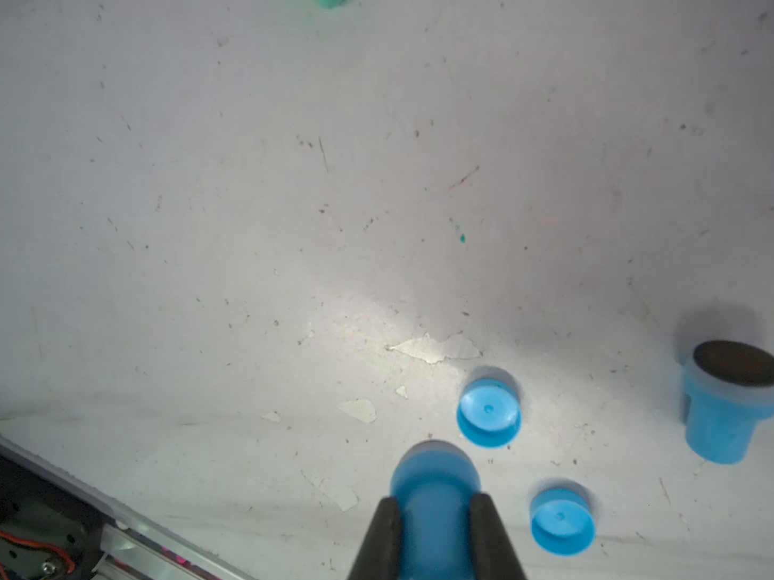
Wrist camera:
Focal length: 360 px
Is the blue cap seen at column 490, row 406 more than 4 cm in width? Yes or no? no
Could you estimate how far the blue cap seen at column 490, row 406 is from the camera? 14.7 cm
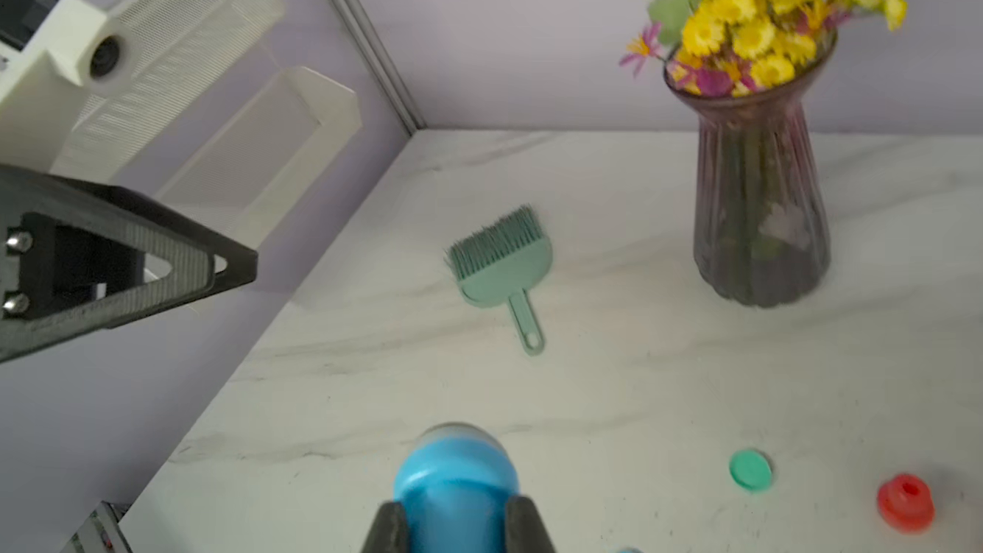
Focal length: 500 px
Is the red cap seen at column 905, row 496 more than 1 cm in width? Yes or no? yes
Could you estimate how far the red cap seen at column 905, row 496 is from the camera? 29.0 cm
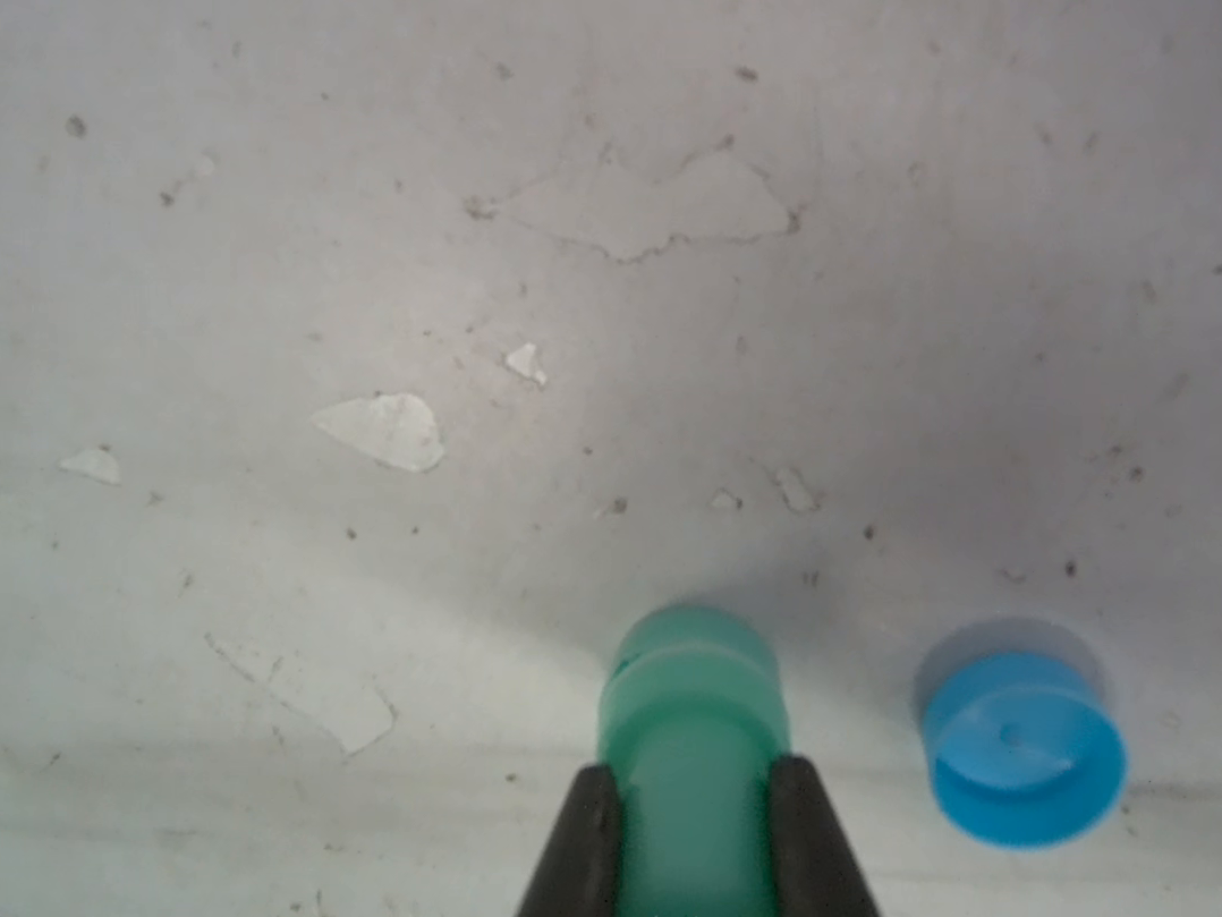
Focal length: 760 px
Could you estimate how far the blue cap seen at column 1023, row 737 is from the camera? 11.0 cm
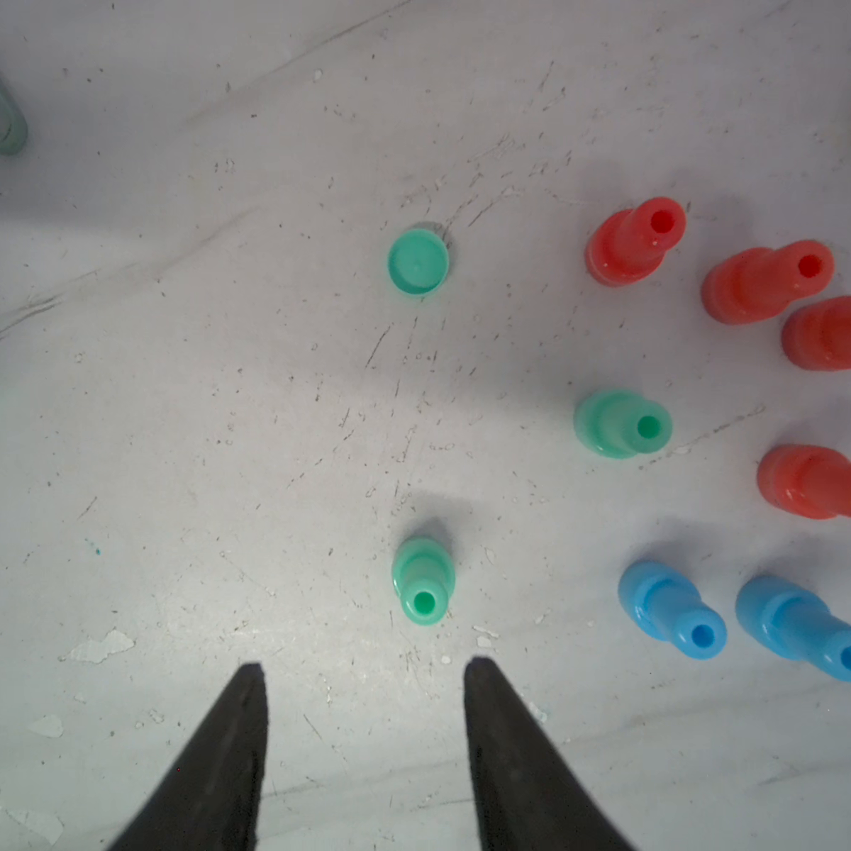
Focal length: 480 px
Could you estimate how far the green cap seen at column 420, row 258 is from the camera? 20.9 cm
